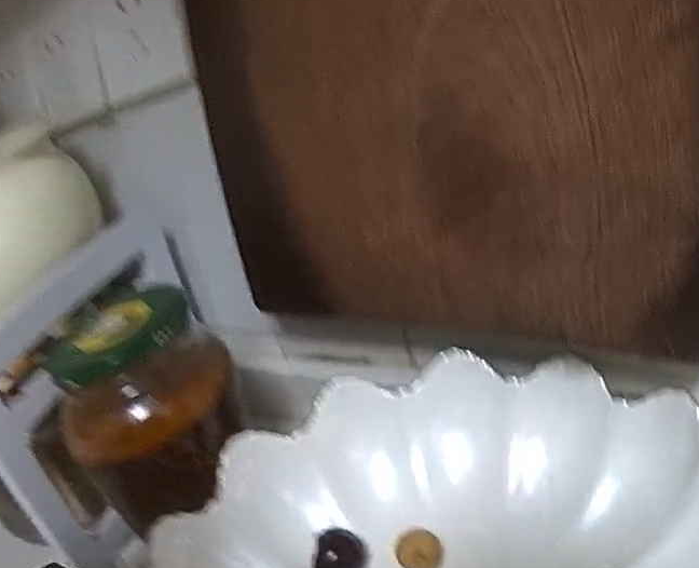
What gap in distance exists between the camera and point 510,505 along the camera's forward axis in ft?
1.036

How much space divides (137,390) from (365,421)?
0.394 feet

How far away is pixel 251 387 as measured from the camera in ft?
1.543

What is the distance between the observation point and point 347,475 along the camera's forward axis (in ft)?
1.105

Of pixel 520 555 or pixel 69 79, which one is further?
pixel 69 79

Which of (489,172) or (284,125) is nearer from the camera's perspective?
(489,172)

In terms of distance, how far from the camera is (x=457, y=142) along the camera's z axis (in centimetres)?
28.0

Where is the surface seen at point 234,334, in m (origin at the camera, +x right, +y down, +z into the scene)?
(-0.084, 0.032, 0.481)

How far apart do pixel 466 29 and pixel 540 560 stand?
0.242 meters

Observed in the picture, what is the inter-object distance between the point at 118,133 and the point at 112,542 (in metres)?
0.267

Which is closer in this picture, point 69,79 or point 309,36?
point 309,36

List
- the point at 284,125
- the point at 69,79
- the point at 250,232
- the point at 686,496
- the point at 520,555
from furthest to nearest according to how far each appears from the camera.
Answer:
the point at 69,79
the point at 250,232
the point at 284,125
the point at 520,555
the point at 686,496

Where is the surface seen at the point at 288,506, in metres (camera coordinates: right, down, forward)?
(-0.034, 0.110, 0.327)

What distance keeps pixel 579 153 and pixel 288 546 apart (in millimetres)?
230

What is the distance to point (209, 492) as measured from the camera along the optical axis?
1.083 feet

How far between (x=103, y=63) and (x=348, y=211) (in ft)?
0.736

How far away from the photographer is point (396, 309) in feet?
1.119

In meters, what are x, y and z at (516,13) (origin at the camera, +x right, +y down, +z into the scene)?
(0.055, -0.108, 0.240)

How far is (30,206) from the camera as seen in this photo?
1.247 feet

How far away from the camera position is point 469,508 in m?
0.322

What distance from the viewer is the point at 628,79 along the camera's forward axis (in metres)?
0.225

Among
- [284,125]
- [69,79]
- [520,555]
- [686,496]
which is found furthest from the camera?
[69,79]

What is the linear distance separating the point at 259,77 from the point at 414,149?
0.093m
